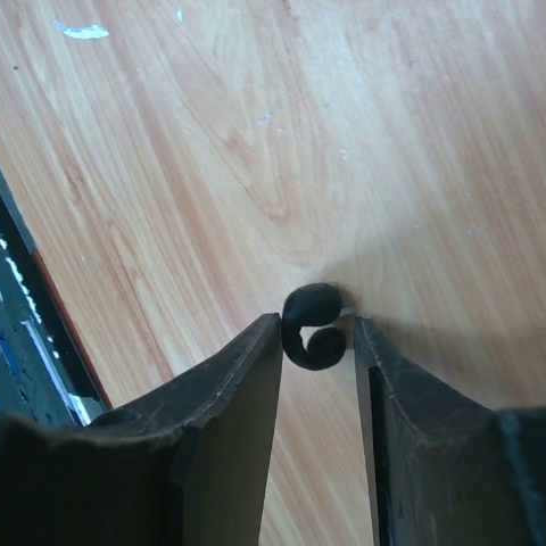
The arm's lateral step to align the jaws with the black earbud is 0.002m left.
